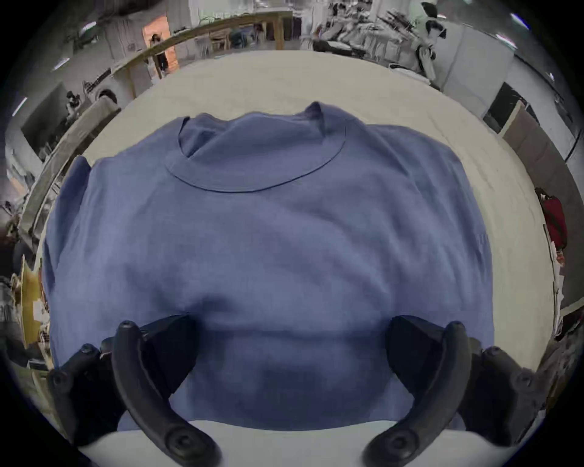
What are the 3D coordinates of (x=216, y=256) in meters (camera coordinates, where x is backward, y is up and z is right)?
(-0.107, -0.015, -0.051)

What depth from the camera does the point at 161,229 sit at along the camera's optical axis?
110mm

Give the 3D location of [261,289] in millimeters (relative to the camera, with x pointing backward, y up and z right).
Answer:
(-100, -34, -19)

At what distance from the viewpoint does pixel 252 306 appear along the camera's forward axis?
0.10m

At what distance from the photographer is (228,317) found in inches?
3.76

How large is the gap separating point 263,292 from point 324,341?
0.05 m

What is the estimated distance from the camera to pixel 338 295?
10.3 cm

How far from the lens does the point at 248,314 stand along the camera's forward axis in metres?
0.10

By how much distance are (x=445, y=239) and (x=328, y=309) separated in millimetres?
120

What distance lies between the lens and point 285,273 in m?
0.11

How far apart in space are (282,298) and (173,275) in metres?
0.08

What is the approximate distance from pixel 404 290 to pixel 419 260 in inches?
1.08

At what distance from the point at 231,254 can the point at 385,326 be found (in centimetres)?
11.7

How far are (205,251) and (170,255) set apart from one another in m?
0.03

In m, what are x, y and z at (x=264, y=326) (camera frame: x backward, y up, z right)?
(-0.096, -0.057, -0.017)

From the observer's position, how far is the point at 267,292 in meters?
0.10

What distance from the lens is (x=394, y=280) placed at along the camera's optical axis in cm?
10.7

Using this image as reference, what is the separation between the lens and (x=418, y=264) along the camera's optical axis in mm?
109
